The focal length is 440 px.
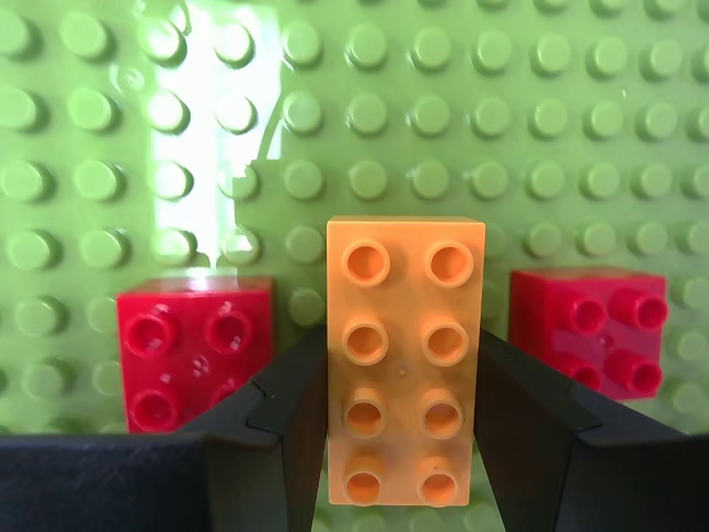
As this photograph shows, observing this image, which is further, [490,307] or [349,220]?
[490,307]

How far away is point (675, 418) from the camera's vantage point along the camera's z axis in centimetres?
13.4

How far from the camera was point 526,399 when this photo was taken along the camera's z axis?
7.1 centimetres

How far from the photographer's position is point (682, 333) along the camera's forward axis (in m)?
0.130

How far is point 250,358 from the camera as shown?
0.097m

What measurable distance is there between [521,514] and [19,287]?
12.2 centimetres

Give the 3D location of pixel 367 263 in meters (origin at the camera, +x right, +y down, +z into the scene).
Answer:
(0.001, -0.001, 0.090)

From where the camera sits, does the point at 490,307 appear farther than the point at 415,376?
Yes

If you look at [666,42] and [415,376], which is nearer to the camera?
[415,376]

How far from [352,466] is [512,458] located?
3.6 cm

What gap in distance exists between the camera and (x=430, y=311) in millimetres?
92

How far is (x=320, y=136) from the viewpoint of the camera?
110 mm

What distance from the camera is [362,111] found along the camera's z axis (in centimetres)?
10.9

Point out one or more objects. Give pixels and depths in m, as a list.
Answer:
- green plate (554, 111): 0.115 m
- yellow brick (407, 371): 0.094 m

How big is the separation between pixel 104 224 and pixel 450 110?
0.092 m

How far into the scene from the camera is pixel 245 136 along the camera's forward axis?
0.355 ft

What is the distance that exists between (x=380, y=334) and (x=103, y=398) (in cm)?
7.7

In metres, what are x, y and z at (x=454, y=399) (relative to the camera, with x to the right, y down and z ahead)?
(0.020, 0.029, 0.093)
